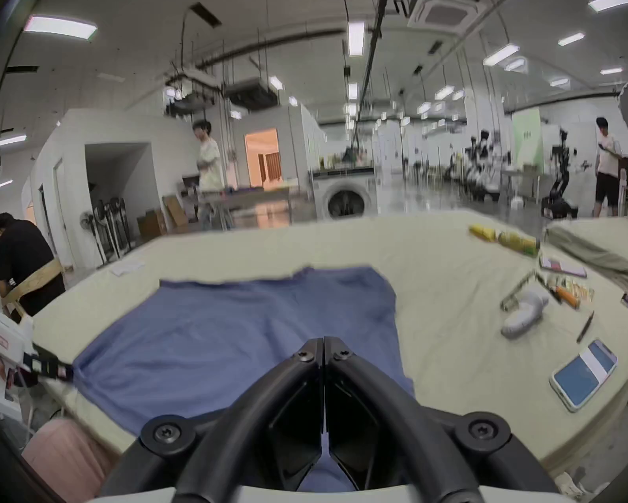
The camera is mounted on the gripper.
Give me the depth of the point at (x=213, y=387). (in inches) 11.4 in
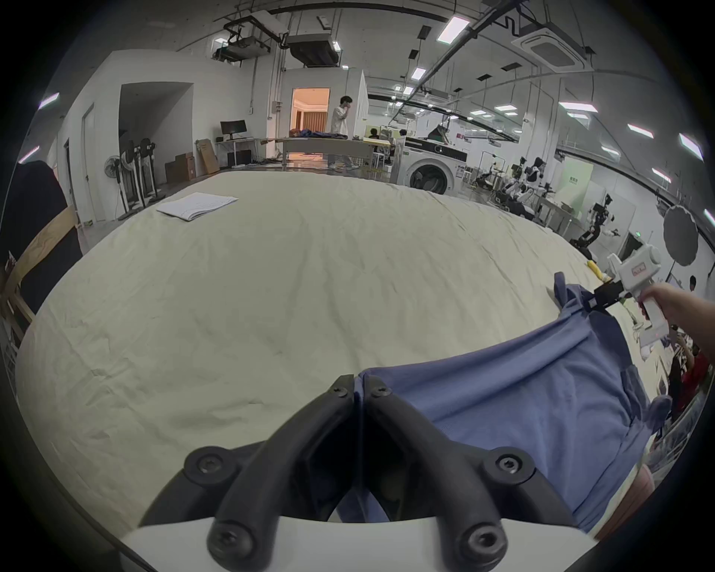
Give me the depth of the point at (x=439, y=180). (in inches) 67.4 in
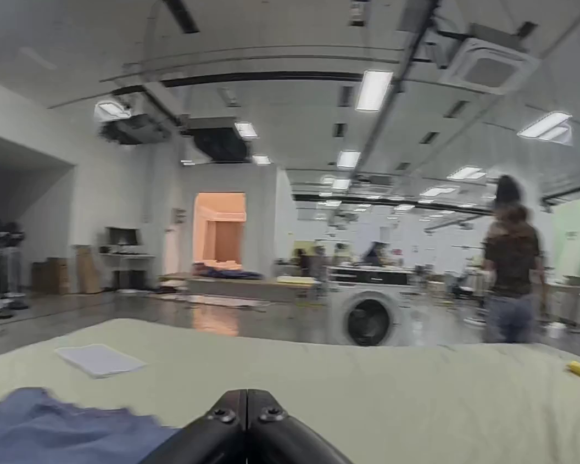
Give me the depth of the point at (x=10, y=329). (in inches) 82.2 in
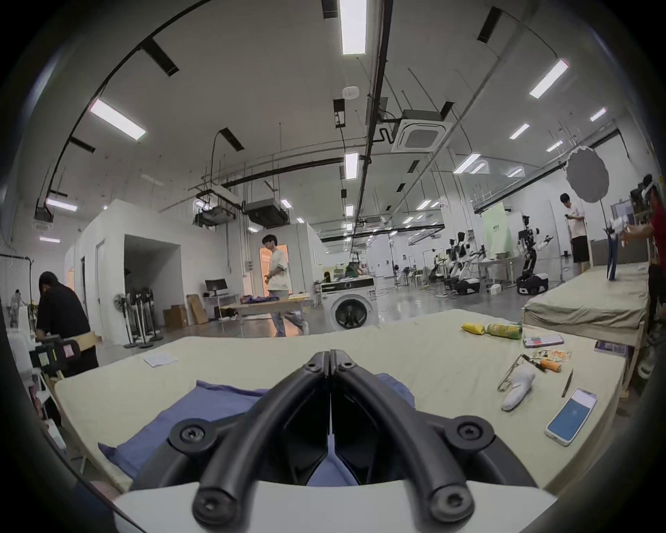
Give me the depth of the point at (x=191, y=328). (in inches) 161.3 in
